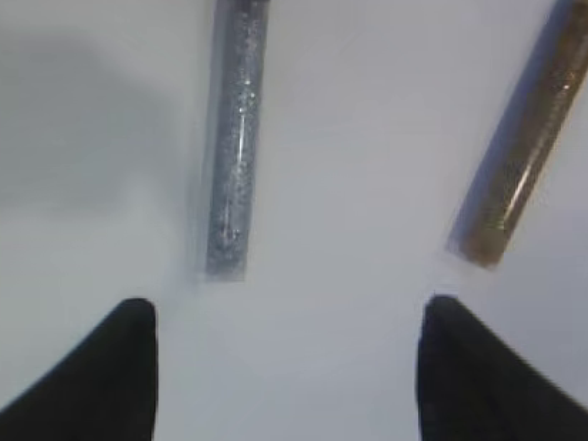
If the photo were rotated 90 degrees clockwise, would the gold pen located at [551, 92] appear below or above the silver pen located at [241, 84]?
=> Below
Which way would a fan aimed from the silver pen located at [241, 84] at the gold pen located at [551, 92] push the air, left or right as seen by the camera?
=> Right
